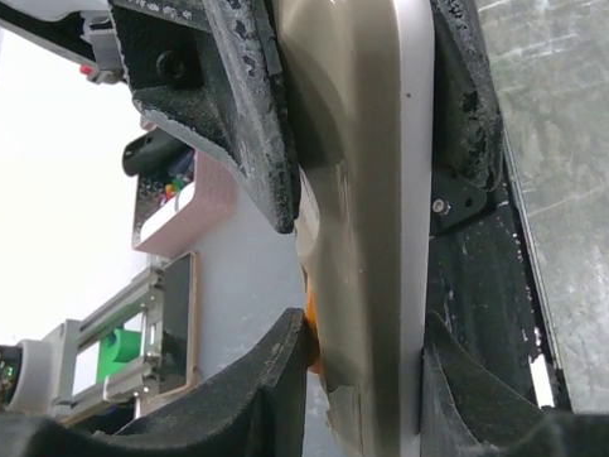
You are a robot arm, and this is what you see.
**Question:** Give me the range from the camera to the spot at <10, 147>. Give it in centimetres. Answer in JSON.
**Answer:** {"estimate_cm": 256.3}

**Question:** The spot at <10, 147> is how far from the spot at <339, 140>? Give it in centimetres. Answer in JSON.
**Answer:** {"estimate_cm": 279.6}

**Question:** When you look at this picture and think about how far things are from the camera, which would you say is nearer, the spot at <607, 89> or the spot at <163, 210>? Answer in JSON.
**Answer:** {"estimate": "spot at <607, 89>"}

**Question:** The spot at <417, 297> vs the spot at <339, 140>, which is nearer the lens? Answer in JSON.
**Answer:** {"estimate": "spot at <339, 140>"}

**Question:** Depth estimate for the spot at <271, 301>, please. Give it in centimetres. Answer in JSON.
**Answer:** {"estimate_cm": 54.5}

